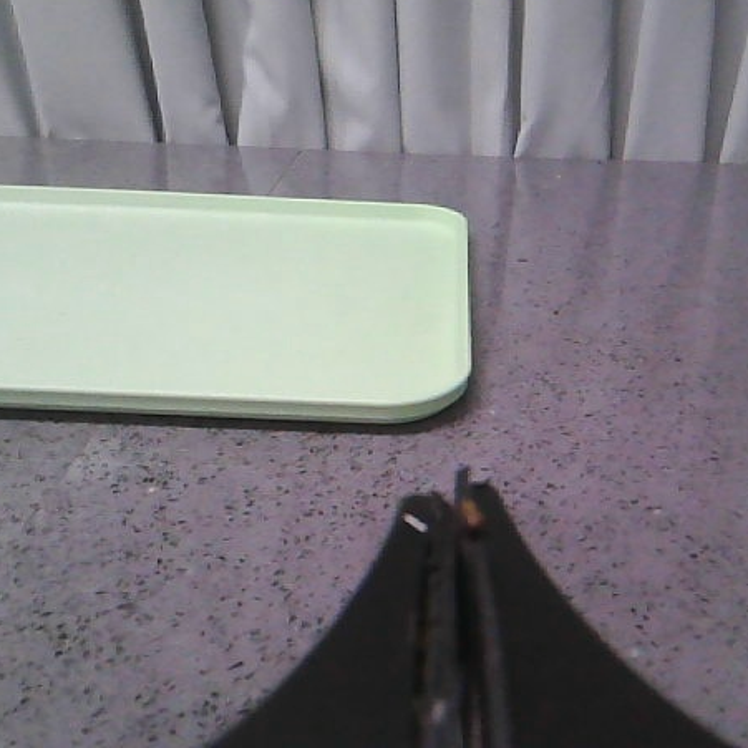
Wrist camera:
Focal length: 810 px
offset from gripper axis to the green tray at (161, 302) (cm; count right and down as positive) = -13.8, 5.6
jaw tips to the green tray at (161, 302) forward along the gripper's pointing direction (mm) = 279
